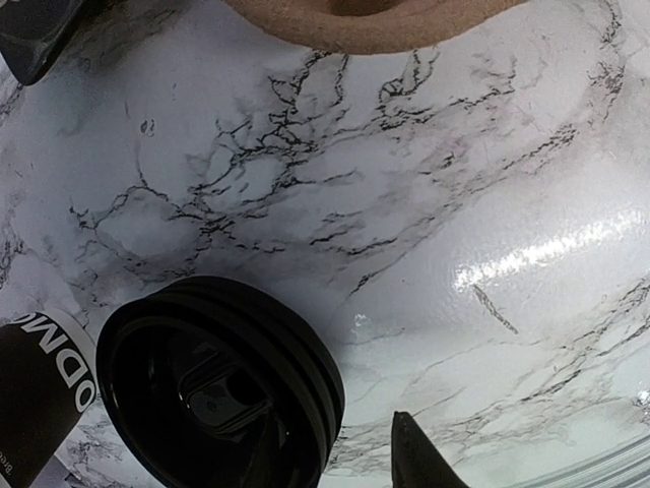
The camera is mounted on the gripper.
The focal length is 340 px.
Between the surface at <208, 35> and the surface at <204, 110>, the distance is 2.9 cm.
When the surface at <208, 35> and the surface at <463, 374> are compared by distance to the camera, the closer is the surface at <208, 35>.
In terms of distance to the camera, between the surface at <558, 297> and the surface at <385, 404> the larger belongs to the surface at <385, 404>.
